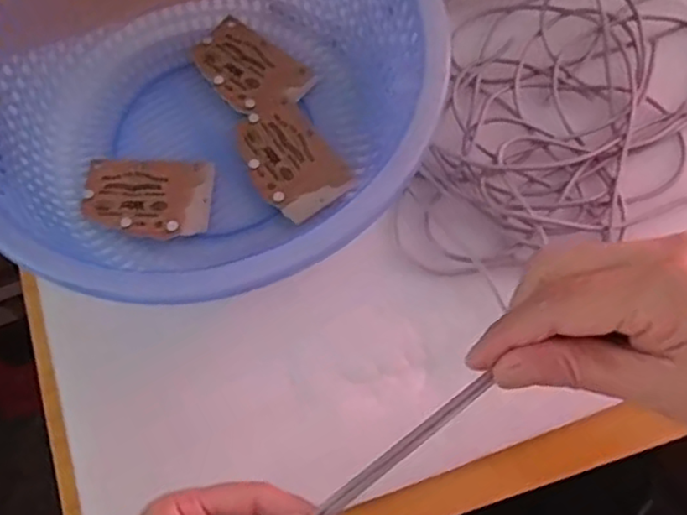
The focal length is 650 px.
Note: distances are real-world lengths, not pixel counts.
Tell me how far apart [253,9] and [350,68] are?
0.091 metres

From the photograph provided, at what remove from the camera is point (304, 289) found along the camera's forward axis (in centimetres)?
42.5

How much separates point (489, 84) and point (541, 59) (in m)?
0.041

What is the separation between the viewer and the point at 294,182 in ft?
1.464

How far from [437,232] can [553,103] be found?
0.129 meters

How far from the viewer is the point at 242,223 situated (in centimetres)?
44.3

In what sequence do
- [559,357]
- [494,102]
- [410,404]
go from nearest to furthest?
1. [559,357]
2. [410,404]
3. [494,102]

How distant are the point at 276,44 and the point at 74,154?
177mm

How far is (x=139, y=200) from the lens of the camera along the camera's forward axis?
44.3 cm

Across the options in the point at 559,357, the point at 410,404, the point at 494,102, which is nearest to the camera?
the point at 559,357

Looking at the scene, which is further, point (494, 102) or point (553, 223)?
point (494, 102)

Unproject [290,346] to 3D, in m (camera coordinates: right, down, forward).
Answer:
(-0.033, 0.056, 0.408)

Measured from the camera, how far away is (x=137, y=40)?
1.612 feet

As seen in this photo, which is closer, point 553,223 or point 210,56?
point 553,223

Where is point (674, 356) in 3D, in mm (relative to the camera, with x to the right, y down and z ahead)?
(121, 36, 250)

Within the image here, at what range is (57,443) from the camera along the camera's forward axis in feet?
1.305

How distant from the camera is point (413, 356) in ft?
1.373

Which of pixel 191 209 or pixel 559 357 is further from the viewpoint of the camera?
pixel 191 209

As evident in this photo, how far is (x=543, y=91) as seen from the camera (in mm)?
475

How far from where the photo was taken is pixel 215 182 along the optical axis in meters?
0.449

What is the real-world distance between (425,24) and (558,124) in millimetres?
143

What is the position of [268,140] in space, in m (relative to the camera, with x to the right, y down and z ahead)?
(-0.054, -0.083, 0.459)

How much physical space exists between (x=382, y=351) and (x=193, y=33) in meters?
0.287
